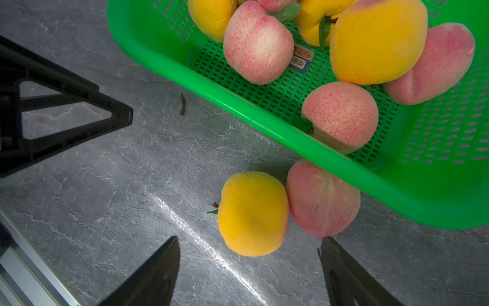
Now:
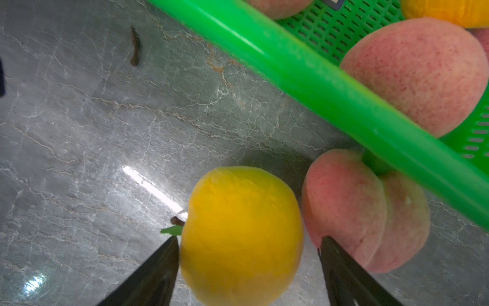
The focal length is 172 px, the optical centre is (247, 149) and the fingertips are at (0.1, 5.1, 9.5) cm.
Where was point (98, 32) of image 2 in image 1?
[163, 98]
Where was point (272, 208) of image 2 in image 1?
[264, 194]
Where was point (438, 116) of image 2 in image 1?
[346, 134]
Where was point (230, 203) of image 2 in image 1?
[242, 191]
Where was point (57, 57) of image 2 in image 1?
[141, 113]
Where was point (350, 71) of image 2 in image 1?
[303, 112]
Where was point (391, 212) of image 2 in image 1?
[332, 187]
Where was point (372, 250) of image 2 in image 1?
[325, 212]
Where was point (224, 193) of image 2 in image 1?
[239, 187]
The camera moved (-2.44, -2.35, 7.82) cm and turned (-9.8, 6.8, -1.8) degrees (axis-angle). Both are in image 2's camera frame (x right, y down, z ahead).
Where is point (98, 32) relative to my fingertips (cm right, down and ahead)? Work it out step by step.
Same point in image 1: (163, 98)
Lens distortion: small
Corrected for the turn = (163, 98) rotated by (9.8, -6.8, 1.8) degrees = (131, 55)
Parallax in x = 131 − 98 = 33 px
Pixels from centre = 131 − 247 = -116 px
Depth = (focal length × move right − pixels from centre × move ahead) / parallax = (172 × (-2.44) − (-116) × 7.82) / 33 = (-419.68 − (-907.12)) / 33 = 487.44 / 33 = 14.8 cm
Right of the camera ≈ -12.8 cm
Down from the camera ≈ -9.4 cm
From the fingertips = (right, down, depth) − fingertips = (-12.8, -9.4, 14.8) − (0.1, 5.1, 9.5) = (-12.9, -14.5, 5.3) cm
Between the fingers? no
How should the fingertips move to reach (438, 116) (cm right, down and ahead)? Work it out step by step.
Same point in image 1: (346, 134)
Lens distortion: small
Corrected for the turn = (346, 134) rotated by (9.8, -6.8, 1.8) degrees = (324, 108)
Parallax in x = 324 − 438 = -114 px
Pixels from centre = 324 − 247 = 77 px
Depth = (focal length × move right − pixels from centre × move ahead) / parallax = (172 × (-2.44) − 77 × 7.82) / (-114) = (-419.68 − 602.14) / (-114) = -1021.82 / (-114) = 9.0 cm
Right of the camera = (x − centre x) × depth / focal length = (438 − 247) × 9.0 / 172 = 10.0 cm
Down from the camera = (y − centre y) × depth / focal length = (116 − 149) × 9.0 / 172 = -1.7 cm
From the fingertips = (right, down, depth) − fingertips = (10.0, -1.7, 9.0) − (0.1, 5.1, 9.5) = (9.9, -6.8, -0.5) cm
Between the fingers? no
